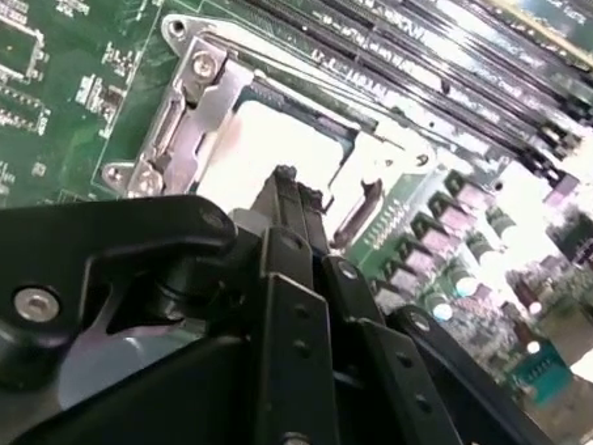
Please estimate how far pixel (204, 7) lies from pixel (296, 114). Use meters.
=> Roughly 0.044 meters
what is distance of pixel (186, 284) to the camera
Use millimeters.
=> Roughly 104 millimeters
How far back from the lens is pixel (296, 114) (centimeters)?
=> Roughly 17.3 centimeters
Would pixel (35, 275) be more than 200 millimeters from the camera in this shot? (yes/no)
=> No
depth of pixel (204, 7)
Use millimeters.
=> Roughly 158 millimeters
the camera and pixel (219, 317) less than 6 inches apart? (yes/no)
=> Yes
